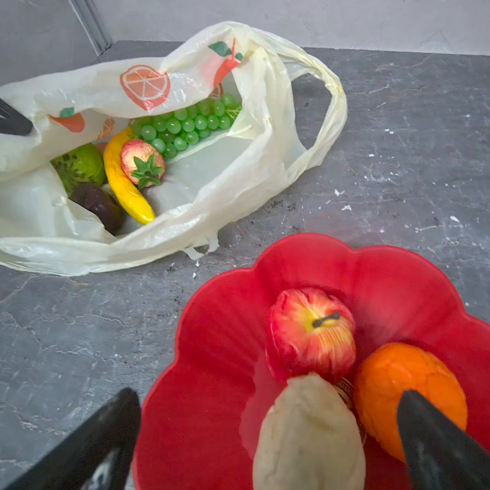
Sliding the red apple over to the cream oval fruit seen at (x=309, y=432) would move it in the image in this vertical direction: down.
Seen from the camera, the offset of the red flower-shaped plastic plate seen at (x=469, y=338) from the green cap seen at (x=148, y=171) is 29.2 cm right, 14.7 cm down and 14.9 cm back.
In this shot, the vertical image direction of the green bumpy fruit seen at (x=80, y=165) with respect to the red flower-shaped plastic plate seen at (x=469, y=338) is up.
The side of the image the dark brown fruit seen at (x=99, y=203) must move toward to reach the red flower-shaped plastic plate seen at (x=469, y=338) is the right.
toward the dark brown fruit seen at (x=99, y=203), the camera-relative depth direction for the red apple: farther
Horizontal move in the image needed to bring the cream oval fruit seen at (x=309, y=432) to the dark brown fruit seen at (x=99, y=203): left.
In the camera's frame, moving the green bumpy fruit seen at (x=80, y=165) to where the dark brown fruit seen at (x=99, y=203) is takes 4.5 cm right, 4.9 cm down and 3.5 cm back.
